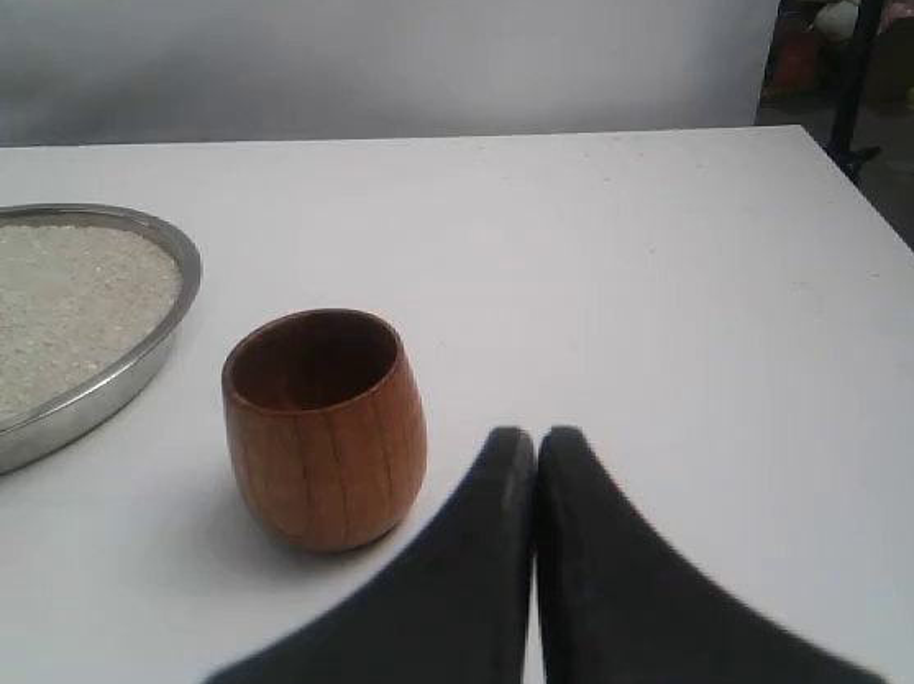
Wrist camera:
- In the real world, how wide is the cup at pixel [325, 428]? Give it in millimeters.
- Probably around 71mm.
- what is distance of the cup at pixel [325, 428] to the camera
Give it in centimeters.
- Around 28.2cm.
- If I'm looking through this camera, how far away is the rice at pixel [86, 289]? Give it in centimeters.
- It's 44.4cm away.
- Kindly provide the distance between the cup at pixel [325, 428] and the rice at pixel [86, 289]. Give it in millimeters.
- Looks like 241mm.
